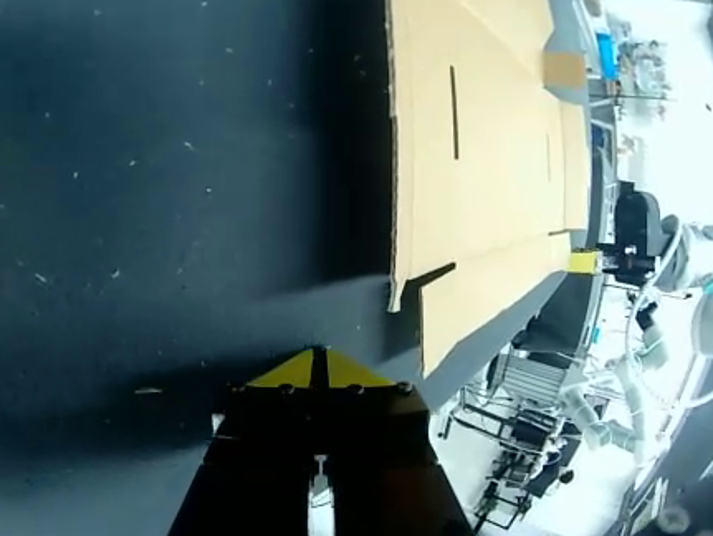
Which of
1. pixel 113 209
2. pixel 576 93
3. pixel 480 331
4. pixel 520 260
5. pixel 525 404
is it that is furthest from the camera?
pixel 525 404

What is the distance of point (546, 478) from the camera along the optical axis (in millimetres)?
3371

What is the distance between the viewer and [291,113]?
0.277 feet

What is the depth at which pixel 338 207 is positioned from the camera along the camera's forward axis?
10.3cm

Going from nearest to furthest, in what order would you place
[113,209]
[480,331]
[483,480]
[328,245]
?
1. [113,209]
2. [328,245]
3. [480,331]
4. [483,480]

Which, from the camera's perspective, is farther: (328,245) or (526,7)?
(526,7)

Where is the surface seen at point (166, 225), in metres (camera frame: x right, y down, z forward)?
(-0.041, -0.009, 0.067)

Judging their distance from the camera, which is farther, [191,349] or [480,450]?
[480,450]

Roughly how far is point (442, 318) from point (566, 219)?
278 mm

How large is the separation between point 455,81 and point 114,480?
0.199 m

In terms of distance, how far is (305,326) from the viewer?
0.335 feet

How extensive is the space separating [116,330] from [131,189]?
3.1cm

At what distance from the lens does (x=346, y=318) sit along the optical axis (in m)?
0.115

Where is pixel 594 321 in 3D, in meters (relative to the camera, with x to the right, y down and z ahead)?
(2.702, 0.677, 3.240)

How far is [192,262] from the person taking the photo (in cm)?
7.4

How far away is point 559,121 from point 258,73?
351 millimetres

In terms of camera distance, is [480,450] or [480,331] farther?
[480,450]

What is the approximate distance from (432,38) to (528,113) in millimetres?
148

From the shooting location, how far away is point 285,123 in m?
0.084

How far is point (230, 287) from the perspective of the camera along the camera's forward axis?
82 millimetres

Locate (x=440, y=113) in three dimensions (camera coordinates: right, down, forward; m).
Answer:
(0.037, -0.065, 0.135)

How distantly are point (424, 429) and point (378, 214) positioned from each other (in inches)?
2.76

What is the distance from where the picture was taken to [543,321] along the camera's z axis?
1.155m
